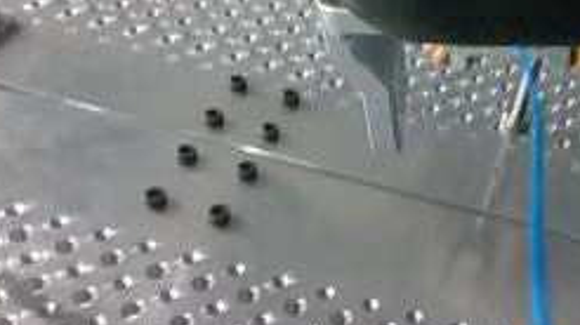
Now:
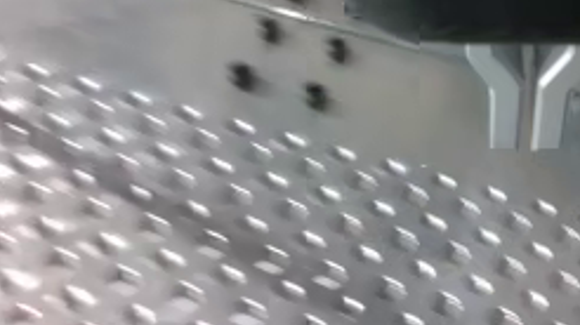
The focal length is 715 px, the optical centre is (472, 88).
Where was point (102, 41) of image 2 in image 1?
[36, 168]
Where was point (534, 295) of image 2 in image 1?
out of view
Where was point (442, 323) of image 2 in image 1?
out of view
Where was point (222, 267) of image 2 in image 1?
out of view
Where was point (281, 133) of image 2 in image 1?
[186, 251]
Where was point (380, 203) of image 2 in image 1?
[268, 317]
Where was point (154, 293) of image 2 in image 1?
out of view
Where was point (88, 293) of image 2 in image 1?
out of view
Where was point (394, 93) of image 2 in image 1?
[296, 212]
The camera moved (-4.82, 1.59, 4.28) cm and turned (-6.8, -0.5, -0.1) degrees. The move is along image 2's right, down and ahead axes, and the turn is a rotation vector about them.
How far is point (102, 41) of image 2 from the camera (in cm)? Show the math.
Same point in image 1: (36, 168)
Lens distortion: small
With the camera's turn undone = (36, 168) rotated by (6.8, 0.5, 0.1) degrees = (47, 82)
Disparity in x = 47 - 102 = -55 px
Pixels from centre = 47 - 472 = -425 px
Depth = (focal length * move right - pixels from centre * move ahead) / disparity = (715 * (-4.82) - (-425) * 4.28) / (-55) = (-3446.3 - (-1819)) / (-55) = -1627.3 / (-55) = 29.6 cm
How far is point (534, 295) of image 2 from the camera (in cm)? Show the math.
Same point in image 1: out of view, so can't triangulate
Depth ≈ 25.1 cm
